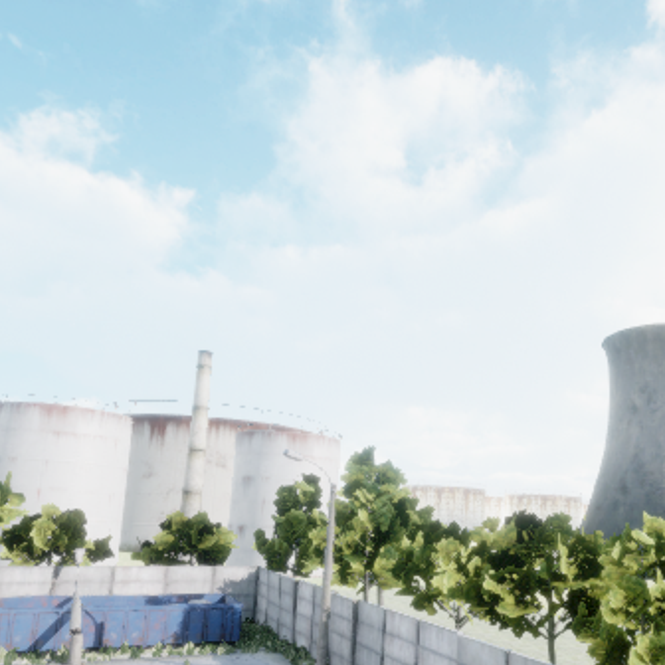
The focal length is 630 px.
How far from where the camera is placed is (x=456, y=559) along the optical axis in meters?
25.4

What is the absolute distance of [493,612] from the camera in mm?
23877

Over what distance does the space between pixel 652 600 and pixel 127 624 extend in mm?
26515

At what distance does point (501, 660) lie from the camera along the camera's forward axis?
1683 centimetres

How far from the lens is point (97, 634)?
32.4m

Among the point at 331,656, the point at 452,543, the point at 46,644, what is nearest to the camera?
the point at 452,543

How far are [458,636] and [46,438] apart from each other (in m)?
58.4

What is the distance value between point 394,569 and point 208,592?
18.5 metres

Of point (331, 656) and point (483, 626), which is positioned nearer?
point (331, 656)

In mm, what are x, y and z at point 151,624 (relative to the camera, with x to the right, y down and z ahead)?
(-9427, 15647, 33307)

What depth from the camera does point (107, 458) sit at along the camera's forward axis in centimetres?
7075

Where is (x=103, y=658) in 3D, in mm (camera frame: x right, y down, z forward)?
(-10855, 15870, 30422)

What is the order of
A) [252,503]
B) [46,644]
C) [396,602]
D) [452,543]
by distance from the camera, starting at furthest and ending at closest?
[252,503] → [396,602] → [46,644] → [452,543]

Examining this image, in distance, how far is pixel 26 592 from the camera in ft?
125

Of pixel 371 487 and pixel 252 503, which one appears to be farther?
pixel 252 503

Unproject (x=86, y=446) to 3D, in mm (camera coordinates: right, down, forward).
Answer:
(-24571, 12543, 69187)

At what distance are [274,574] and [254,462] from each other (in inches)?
1506

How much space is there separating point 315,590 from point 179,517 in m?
16.5

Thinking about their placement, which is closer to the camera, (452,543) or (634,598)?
(634,598)

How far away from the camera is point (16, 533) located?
135 feet

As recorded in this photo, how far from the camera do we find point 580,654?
108 feet

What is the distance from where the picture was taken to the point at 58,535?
1574 inches

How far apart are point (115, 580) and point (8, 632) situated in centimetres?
876
